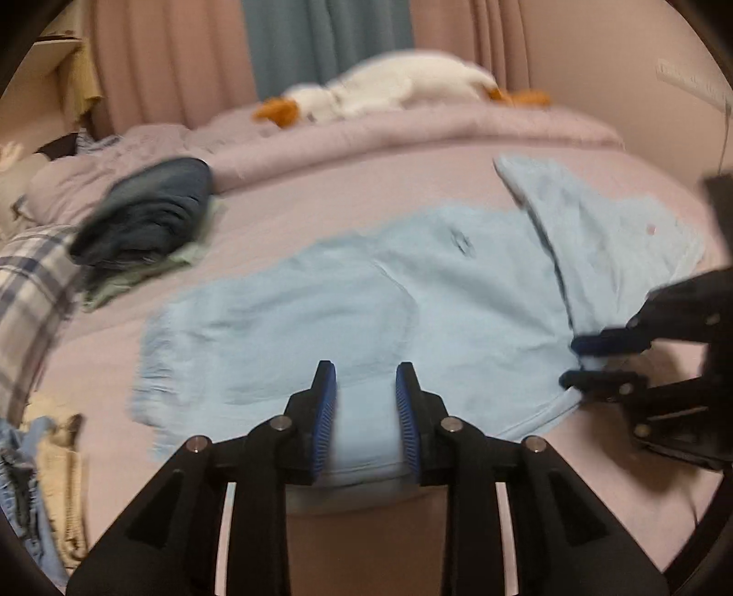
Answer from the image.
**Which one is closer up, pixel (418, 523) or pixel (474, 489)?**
pixel (474, 489)

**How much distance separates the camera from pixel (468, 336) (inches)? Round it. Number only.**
7

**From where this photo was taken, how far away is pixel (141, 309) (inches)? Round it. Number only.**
10

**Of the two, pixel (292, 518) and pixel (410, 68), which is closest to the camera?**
pixel (292, 518)

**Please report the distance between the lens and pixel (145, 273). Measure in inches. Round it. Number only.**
11

